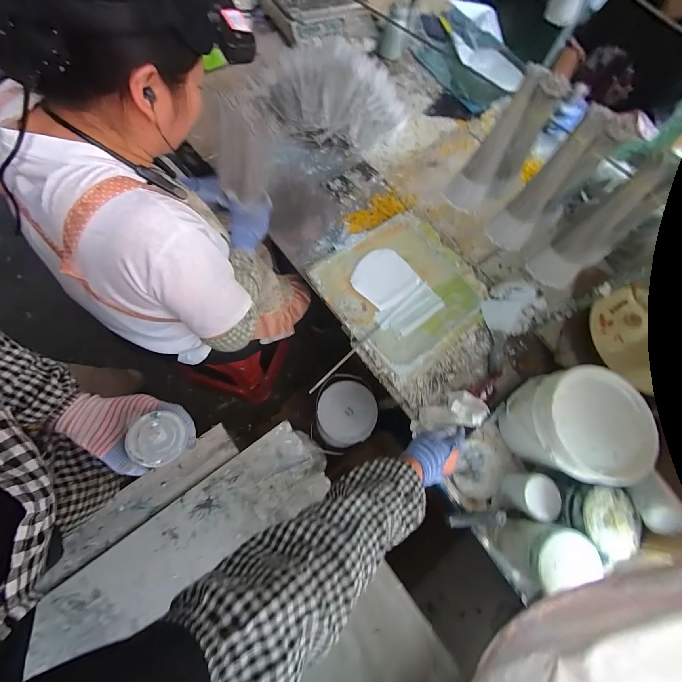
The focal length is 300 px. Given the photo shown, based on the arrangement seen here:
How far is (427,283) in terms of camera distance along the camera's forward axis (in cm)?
79.0

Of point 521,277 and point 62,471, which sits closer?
point 62,471

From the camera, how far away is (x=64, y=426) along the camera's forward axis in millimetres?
366

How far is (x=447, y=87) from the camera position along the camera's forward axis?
3.427 ft

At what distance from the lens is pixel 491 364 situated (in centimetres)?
73.3

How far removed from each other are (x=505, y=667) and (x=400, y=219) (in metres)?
0.92

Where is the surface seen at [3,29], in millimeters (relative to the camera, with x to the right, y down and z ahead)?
(-317, -292, 284)

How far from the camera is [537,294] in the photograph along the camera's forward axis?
747 mm

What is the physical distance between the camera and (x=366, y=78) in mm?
873

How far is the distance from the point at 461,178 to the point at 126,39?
1.867 ft

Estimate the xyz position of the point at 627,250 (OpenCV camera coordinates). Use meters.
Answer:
(0.773, -0.243, 0.817)

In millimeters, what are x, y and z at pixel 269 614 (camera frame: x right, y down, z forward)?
(-58, 220, 244)

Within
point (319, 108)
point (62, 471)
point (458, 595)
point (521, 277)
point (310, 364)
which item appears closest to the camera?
point (62, 471)

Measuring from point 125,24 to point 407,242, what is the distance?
0.66 meters

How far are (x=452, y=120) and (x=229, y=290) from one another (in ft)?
3.21

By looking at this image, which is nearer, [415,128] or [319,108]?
[319,108]

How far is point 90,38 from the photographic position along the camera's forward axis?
0.30m

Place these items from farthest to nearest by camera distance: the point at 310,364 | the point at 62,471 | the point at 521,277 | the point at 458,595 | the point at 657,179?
1. the point at 310,364
2. the point at 521,277
3. the point at 458,595
4. the point at 62,471
5. the point at 657,179

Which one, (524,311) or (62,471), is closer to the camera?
(62,471)

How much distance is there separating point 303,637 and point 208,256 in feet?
1.52

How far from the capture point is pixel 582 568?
0.48 meters

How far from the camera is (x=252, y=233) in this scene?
2.242 feet

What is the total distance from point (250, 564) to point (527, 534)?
52.2cm
